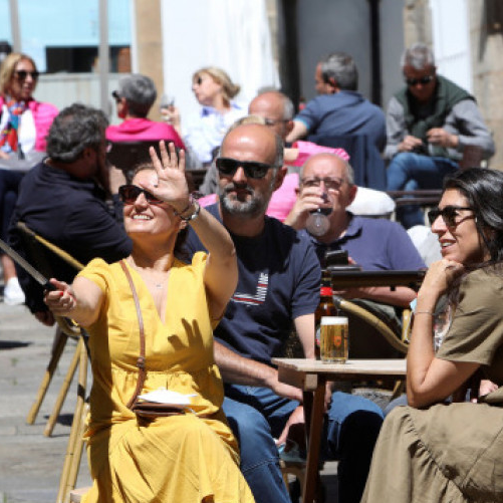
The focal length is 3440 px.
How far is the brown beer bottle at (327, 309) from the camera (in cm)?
1135.9
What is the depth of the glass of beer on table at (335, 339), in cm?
991.4
